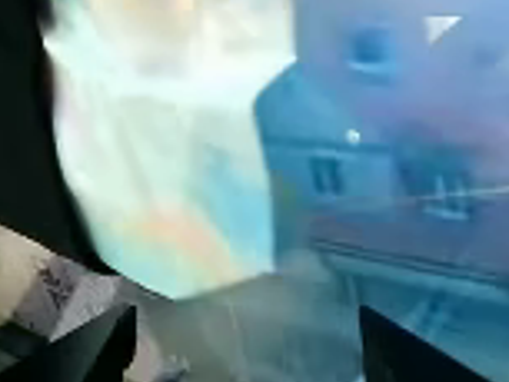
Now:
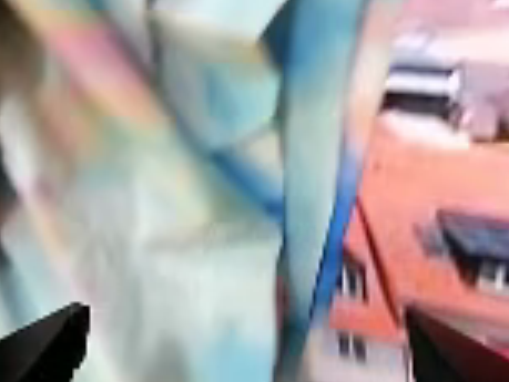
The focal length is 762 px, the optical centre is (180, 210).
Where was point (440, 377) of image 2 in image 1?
on the gripper
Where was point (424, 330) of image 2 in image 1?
on the gripper
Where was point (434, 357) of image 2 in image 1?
on the gripper
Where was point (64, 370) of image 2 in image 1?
on the gripper
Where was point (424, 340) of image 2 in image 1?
on the gripper
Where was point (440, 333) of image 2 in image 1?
on the gripper
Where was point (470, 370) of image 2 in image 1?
on the gripper
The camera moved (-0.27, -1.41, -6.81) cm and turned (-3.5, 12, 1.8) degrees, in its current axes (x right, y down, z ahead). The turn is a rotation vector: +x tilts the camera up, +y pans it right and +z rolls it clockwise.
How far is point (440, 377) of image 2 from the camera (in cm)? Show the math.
Match in image 1: it moves with the camera, so can't triangulate
Depth by eye ≈ 14.2 cm
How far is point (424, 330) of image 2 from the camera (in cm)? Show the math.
Match in image 1: it moves with the camera, so can't triangulate
Depth by eye ≈ 15.1 cm
